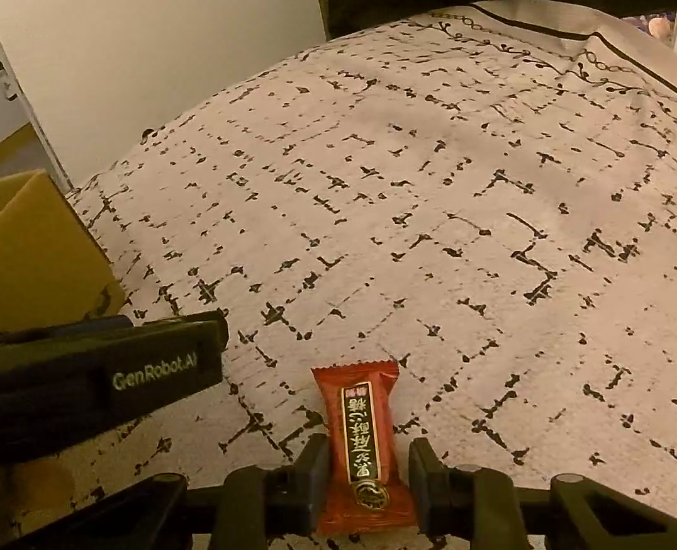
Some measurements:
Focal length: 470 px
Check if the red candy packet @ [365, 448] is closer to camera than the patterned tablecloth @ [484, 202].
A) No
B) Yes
B
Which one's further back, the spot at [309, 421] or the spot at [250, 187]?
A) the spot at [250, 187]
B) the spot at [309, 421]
A
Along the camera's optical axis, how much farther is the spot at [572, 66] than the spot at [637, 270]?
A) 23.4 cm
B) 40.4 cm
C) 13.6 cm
C
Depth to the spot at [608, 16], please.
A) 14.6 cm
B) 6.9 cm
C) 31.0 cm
C
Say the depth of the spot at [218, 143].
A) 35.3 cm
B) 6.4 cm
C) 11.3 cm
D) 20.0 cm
A
